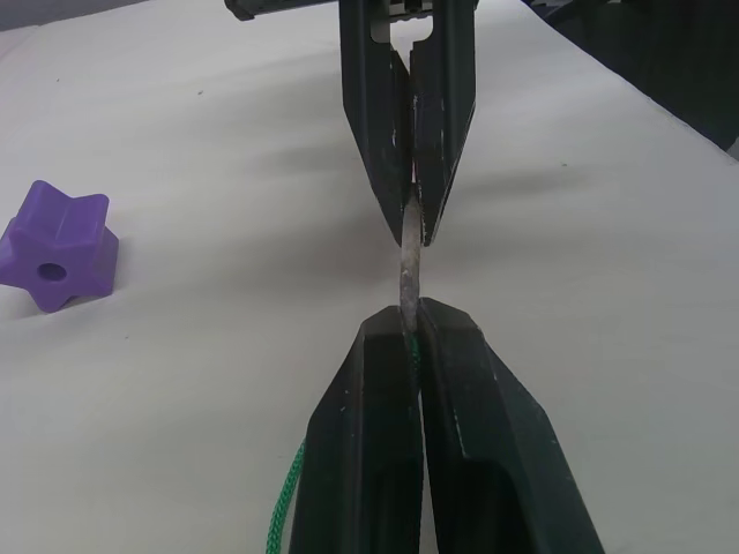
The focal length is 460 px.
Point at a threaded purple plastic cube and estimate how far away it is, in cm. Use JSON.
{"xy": [58, 247], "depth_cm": 14.0}
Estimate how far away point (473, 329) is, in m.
0.079
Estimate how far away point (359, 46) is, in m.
0.102
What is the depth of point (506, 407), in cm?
6.5
